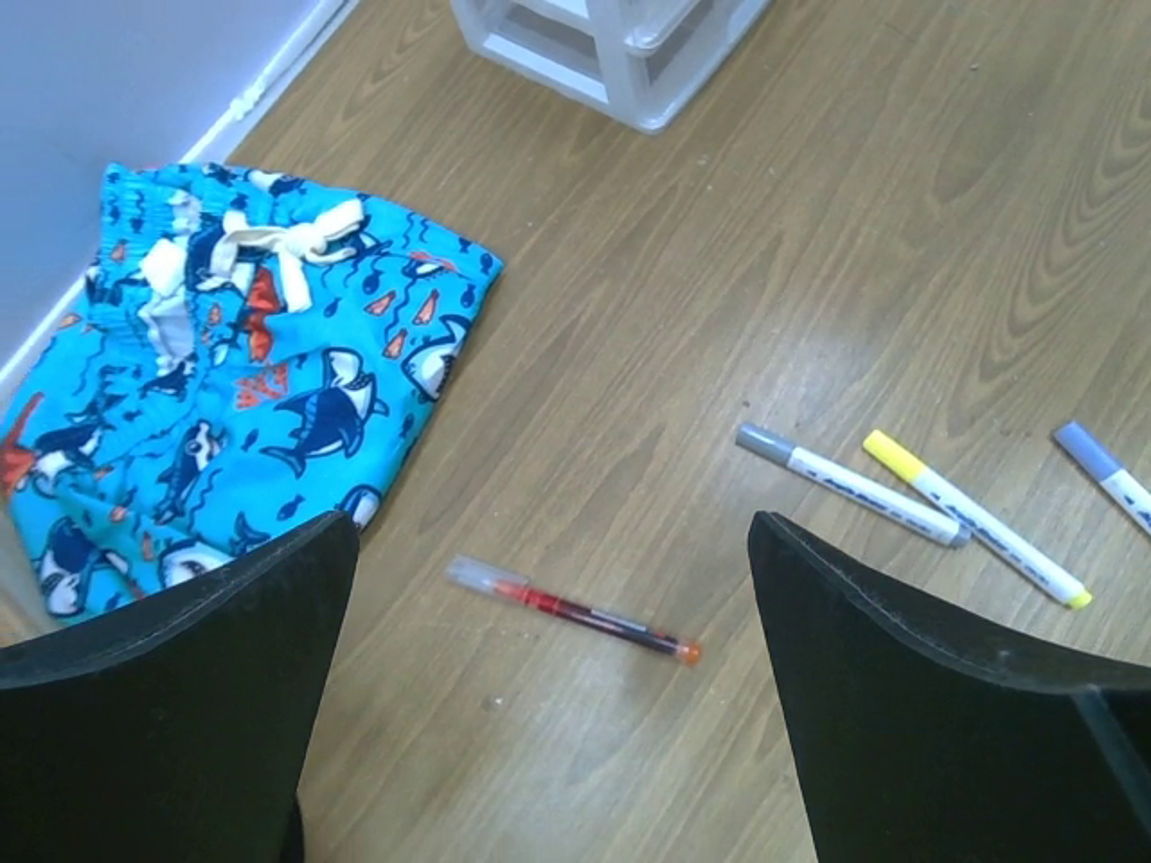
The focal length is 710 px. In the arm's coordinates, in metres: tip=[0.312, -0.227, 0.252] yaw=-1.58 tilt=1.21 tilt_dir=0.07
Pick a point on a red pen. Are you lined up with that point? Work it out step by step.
Red pen: at (576, 612)
Spot straight below the gripper: (660, 619)
Error right in the image ≈ -0.043 m
Error up in the image ≈ 0.004 m
Image right, in the arm's axes = (cos(yaw), sin(yaw)) = (cos(-1.58), sin(-1.58)) = (-0.009, -1.000)
Image up, in the arm's axes = (-sin(yaw), cos(yaw)) = (1.000, -0.009)
Move = error right × image right + error up × image up = -0.043 × (-0.009, -1.000) + 0.004 × (1.000, -0.009) = (0.004, 0.043) m
New position = tip + move = (0.312, -0.227) + (0.004, 0.043) = (0.316, -0.184) m
Distance to move = √(0.004² + 0.043²) = 0.043 m
Lined up (within 0.02 m)? 0.043 ≥ 0.02, so no
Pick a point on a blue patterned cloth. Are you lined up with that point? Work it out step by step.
Blue patterned cloth: at (216, 414)
Spot straight below the gripper: (660, 619)
Error right in the image ≈ -0.257 m
Error up in the image ≈ 0.121 m
Image right, in the arm's axes = (cos(yaw), sin(yaw)) = (cos(-1.58), sin(-1.58)) = (-0.009, -1.000)
Image up, in the arm's axes = (-sin(yaw), cos(yaw)) = (1.000, -0.009)
Move = error right × image right + error up × image up = -0.257 × (-0.009, -1.000) + 0.121 × (1.000, -0.009) = (0.123, 0.256) m
New position = tip + move = (0.312, -0.227) + (0.123, 0.256) = (0.435, 0.029) m
Distance to move = √(0.123² + 0.256²) = 0.284 m
Lined up (within 0.02 m)? 0.284 ≥ 0.02, so no
